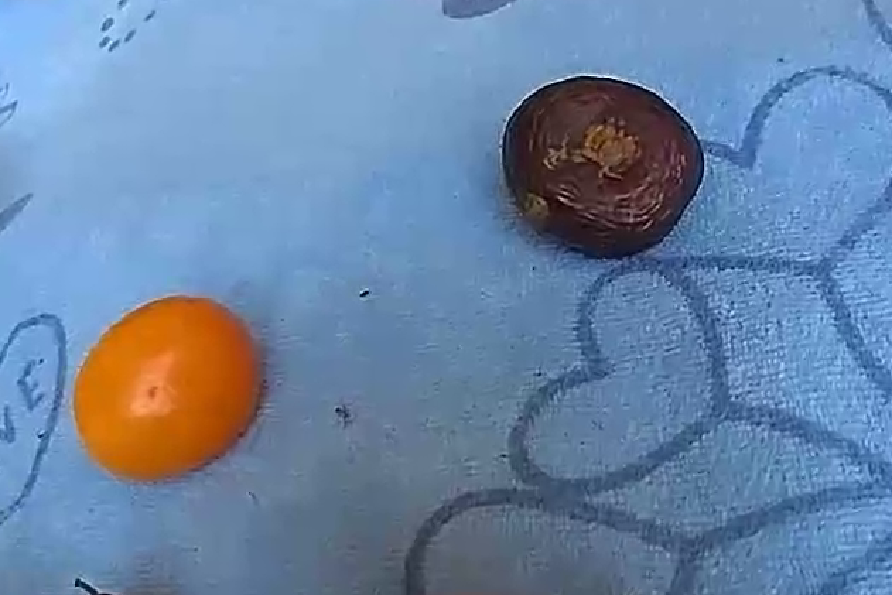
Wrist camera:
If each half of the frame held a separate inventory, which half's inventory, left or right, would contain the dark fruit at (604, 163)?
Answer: right
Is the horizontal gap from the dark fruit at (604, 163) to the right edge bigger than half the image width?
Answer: no
